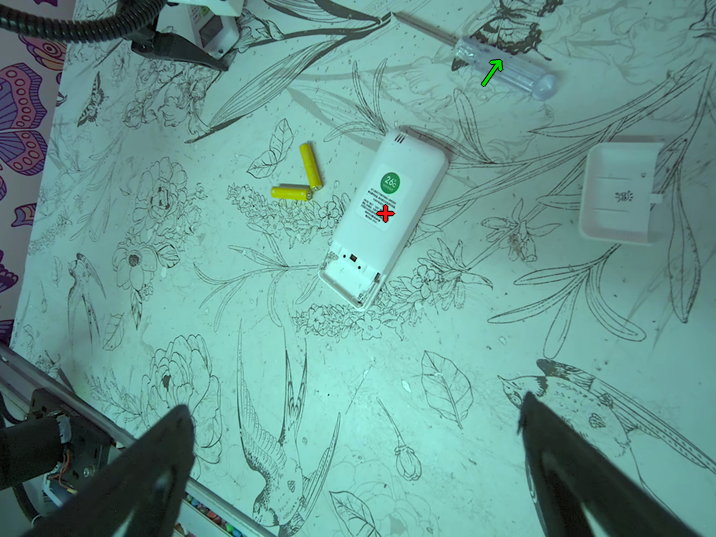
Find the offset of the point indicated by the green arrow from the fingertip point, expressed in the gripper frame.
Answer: Head 10.2 cm right, 8.4 cm up and 19.1 cm forward.
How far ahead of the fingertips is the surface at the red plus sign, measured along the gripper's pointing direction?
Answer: Around 16.8 cm forward.
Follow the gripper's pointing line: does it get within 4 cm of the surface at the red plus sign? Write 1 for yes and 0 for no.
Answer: 1
